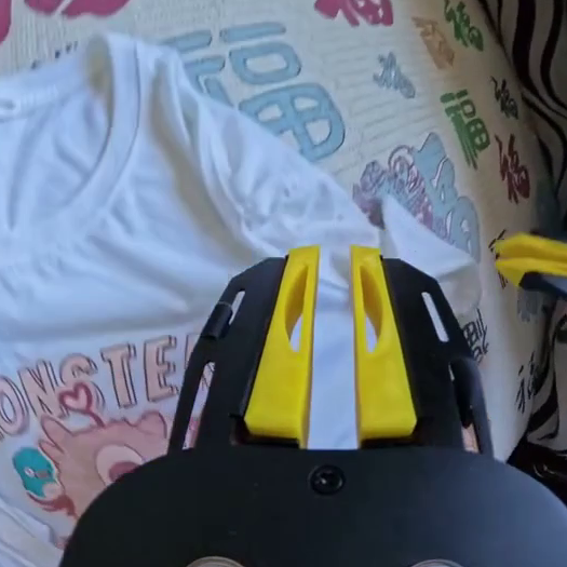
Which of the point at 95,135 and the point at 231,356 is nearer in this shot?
the point at 231,356

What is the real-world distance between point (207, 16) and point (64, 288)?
22.9 cm

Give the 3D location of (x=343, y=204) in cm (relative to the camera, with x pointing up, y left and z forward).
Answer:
(6.4, -4.9, 23.8)

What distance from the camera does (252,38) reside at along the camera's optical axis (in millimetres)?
200

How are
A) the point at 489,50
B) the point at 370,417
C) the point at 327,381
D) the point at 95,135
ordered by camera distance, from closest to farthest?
the point at 370,417 < the point at 95,135 < the point at 327,381 < the point at 489,50

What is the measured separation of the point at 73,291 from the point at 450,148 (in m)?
0.383

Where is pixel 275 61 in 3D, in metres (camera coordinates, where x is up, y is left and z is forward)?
(0.182, 0.013, 0.210)

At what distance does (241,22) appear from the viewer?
195mm

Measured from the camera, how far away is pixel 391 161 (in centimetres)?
25.6

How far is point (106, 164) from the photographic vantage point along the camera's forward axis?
0.568 feet

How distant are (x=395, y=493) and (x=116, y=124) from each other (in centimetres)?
23.2

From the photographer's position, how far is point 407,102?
0.264m

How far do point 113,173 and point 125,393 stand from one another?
14.1 centimetres

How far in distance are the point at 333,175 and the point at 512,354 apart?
37.4 centimetres

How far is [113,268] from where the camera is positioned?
179 mm

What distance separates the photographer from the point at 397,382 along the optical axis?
0.070 m

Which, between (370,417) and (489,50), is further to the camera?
(489,50)

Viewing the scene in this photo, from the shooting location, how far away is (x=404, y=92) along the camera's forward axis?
10.34 inches

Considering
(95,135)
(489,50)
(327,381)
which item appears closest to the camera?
(95,135)

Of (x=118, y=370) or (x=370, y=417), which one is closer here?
(x=370, y=417)

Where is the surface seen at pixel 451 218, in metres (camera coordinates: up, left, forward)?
(0.068, -0.184, 0.293)

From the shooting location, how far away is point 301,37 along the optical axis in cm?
21.6

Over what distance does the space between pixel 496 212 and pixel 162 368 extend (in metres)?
0.420
